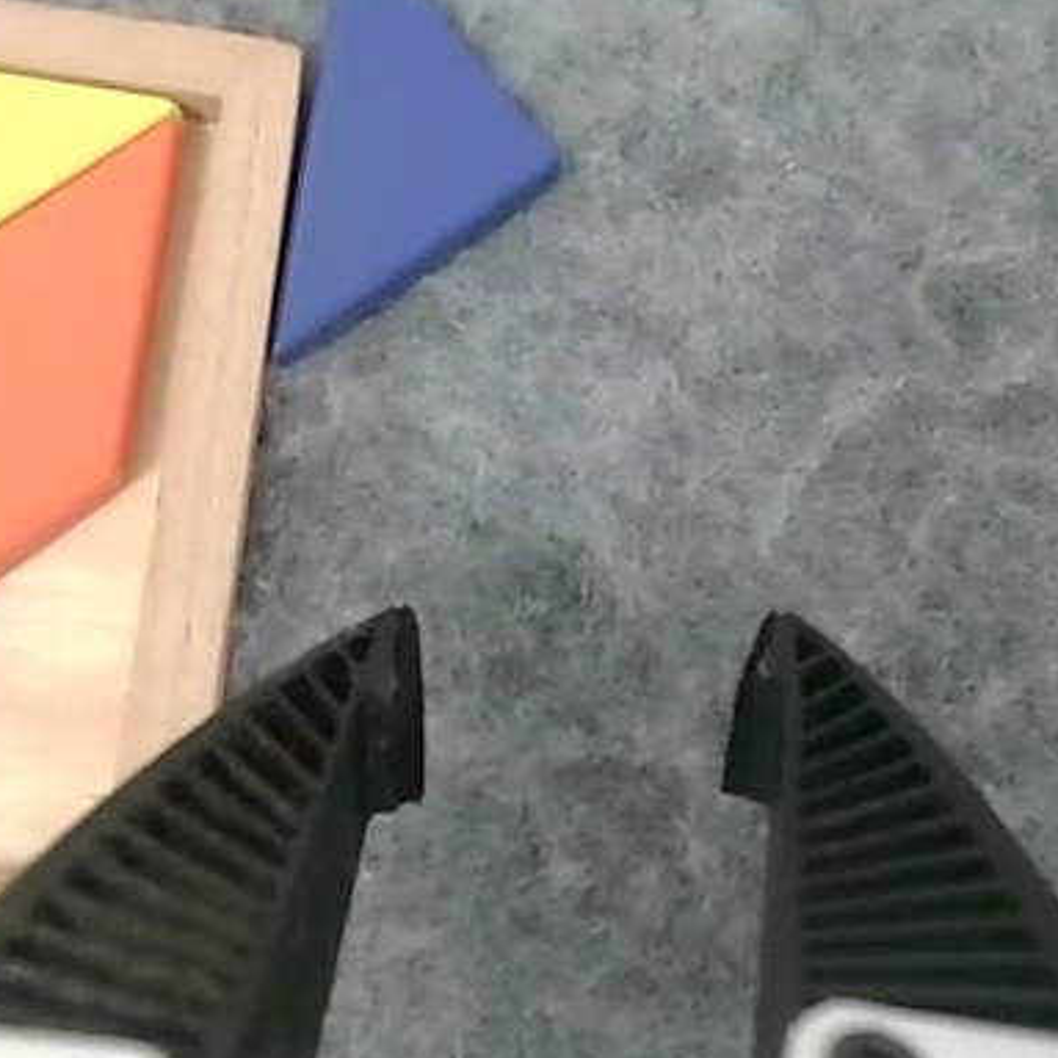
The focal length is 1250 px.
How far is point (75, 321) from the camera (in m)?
0.157
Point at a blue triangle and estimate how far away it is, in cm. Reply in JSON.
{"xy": [396, 136], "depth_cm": 17.0}
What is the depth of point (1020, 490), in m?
0.177
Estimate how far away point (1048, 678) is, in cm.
17.2
